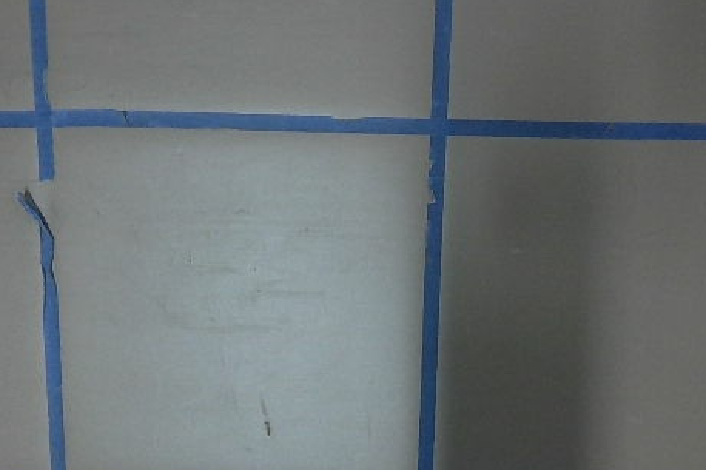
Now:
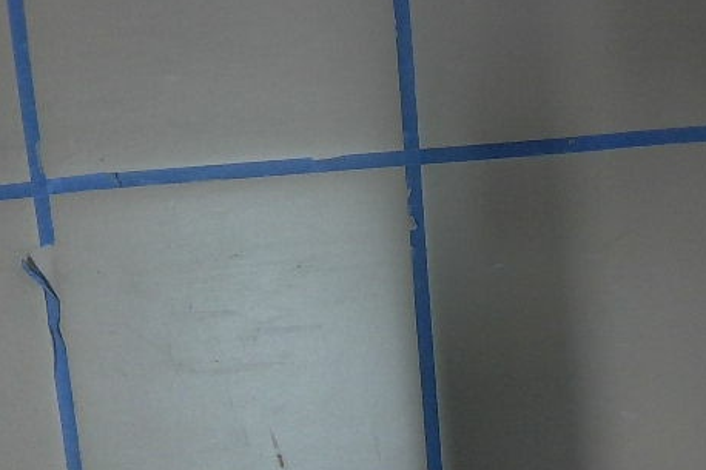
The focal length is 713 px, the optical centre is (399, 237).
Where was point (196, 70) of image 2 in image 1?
[219, 9]
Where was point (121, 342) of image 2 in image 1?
[114, 289]
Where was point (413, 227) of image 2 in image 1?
[432, 200]
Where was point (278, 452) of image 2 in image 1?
[266, 419]
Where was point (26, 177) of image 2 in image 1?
[31, 106]
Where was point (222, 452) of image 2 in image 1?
[209, 412]
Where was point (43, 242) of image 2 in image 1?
[43, 176]
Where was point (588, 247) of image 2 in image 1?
[613, 241]
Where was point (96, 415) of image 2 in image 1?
[82, 361]
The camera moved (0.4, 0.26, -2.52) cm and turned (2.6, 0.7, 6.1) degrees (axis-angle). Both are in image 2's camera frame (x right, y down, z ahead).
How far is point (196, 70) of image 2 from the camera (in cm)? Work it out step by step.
In image 1: (219, 9)
Lens distortion: small
With the camera's turn undone = (219, 9) rotated by (-2.6, -0.7, -6.1) degrees = (191, 64)
Parallax in y = 64 - 70 = -6 px, too small to triangulate
Estimated depth ≈ 45.2 cm
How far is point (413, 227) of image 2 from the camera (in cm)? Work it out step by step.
In image 1: (432, 200)
Lens distortion: small
With the camera's turn undone = (432, 200) rotated by (-2.6, -0.7, -6.1) degrees = (421, 230)
Parallax in x = 421 - 413 = 8 px, too small to triangulate
Estimated depth ≈ 46.3 cm
